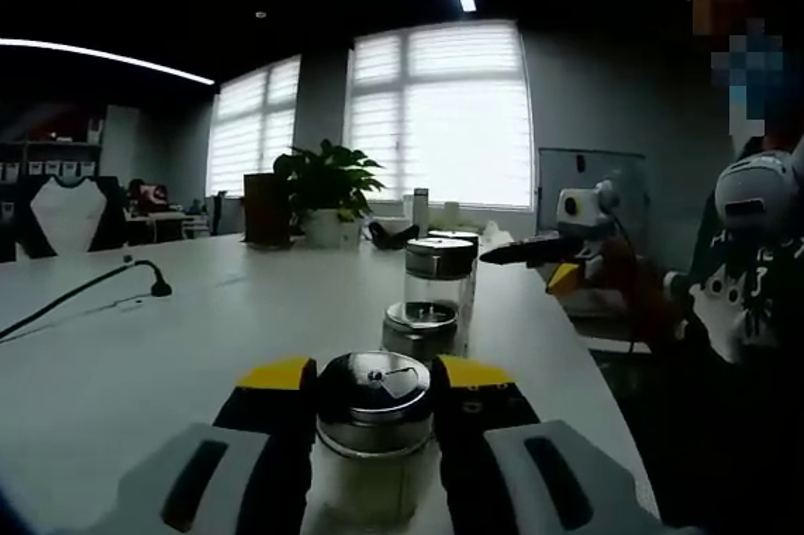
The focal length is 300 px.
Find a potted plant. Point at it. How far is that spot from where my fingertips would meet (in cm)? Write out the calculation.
Where the fingertips would meet: at (371, 343), depth ≈ 12.4 cm
Potted plant: at (328, 182), depth ≈ 96.3 cm
Ahead = object depth - fingertip depth = 96.3 - 12.4 = 83.9 cm
Right of the fingertips ≈ -15.7 cm
Down from the fingertips ≈ -20.4 cm
Total distance = √(ahead² + right² + down²) = √(83.9² + (-15.7)² + (-20.4)²) = 87.8 cm
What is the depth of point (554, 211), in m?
1.836
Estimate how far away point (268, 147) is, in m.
3.244
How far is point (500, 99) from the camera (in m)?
2.152
